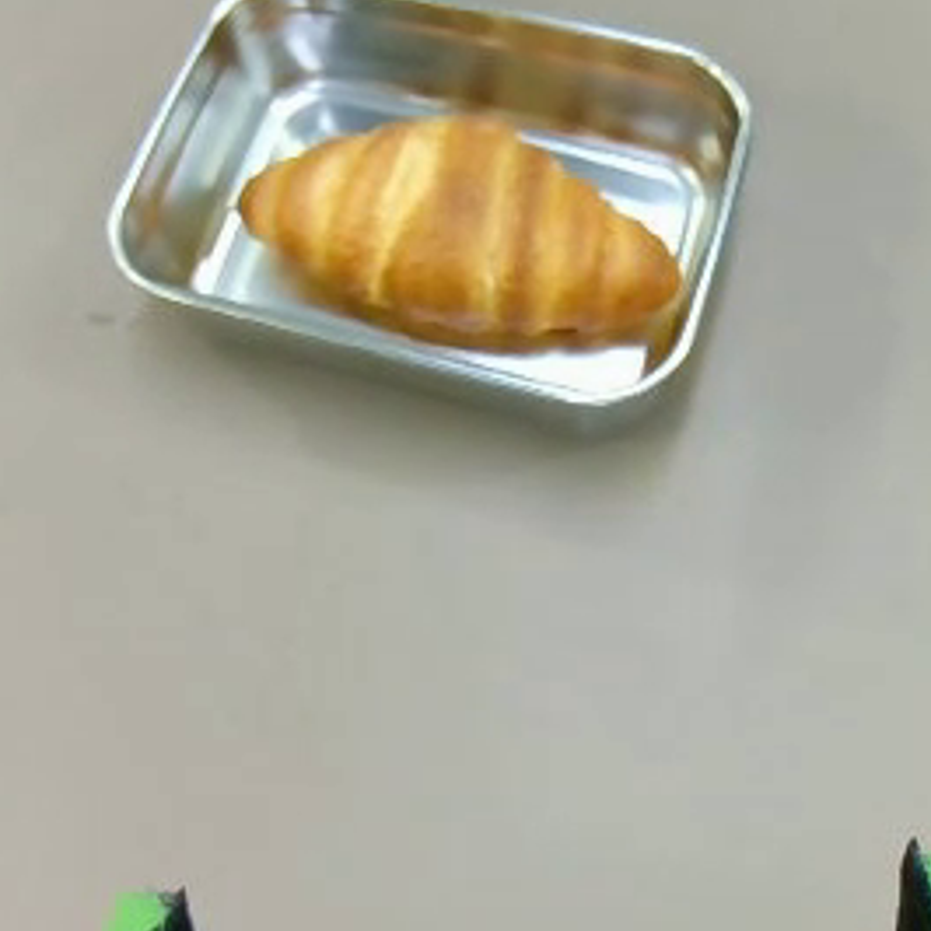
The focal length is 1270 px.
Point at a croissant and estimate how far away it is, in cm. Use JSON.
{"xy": [446, 232], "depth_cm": 39.1}
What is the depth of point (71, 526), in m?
0.410
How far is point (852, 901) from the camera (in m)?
0.367
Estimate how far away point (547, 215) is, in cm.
39.6
